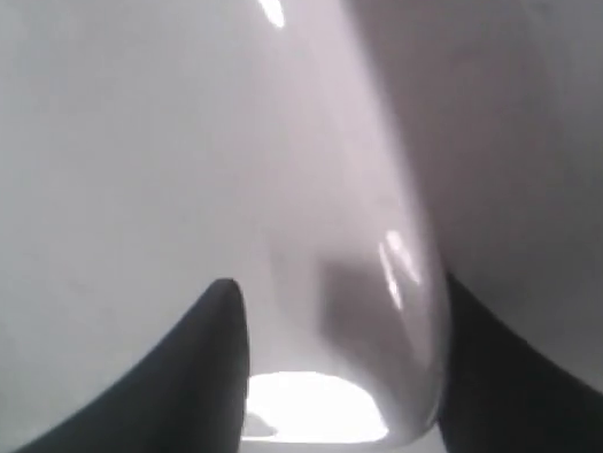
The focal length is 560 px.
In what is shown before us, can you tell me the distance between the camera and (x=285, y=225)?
14.1 centimetres

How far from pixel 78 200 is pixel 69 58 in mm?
43

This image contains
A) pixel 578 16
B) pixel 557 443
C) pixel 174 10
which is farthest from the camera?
pixel 174 10

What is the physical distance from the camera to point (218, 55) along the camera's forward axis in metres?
0.126

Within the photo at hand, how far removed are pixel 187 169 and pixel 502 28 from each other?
0.083 metres

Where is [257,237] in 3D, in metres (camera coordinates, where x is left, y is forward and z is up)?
(0.011, 0.146, -0.003)

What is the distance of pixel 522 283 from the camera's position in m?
0.122

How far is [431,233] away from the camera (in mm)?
125

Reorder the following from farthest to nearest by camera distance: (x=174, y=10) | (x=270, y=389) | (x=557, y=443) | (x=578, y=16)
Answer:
(x=270, y=389) → (x=174, y=10) → (x=578, y=16) → (x=557, y=443)

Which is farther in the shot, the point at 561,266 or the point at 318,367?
the point at 318,367

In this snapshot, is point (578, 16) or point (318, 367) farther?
point (318, 367)

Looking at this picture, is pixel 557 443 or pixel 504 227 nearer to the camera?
pixel 557 443

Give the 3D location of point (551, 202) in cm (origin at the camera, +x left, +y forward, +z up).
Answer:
(-5.0, 11.1, 0.5)

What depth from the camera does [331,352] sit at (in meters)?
0.154

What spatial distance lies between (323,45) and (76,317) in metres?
0.133

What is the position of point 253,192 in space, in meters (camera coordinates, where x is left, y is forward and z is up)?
(0.012, 0.140, 0.008)

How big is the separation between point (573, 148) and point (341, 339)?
0.248 feet

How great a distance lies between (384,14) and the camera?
0.106 metres

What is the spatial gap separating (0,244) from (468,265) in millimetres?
153

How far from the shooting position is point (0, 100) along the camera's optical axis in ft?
0.531

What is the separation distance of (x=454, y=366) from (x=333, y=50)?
0.065 m

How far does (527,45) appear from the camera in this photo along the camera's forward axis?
0.097 metres

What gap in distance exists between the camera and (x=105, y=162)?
0.156 metres
